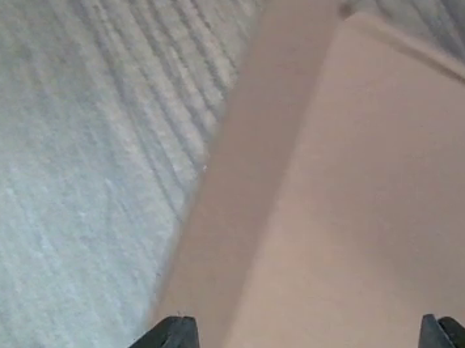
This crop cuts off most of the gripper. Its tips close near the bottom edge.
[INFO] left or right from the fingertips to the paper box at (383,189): right
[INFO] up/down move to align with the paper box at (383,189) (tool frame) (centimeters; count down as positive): 4.2
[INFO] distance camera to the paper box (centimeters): 24.1
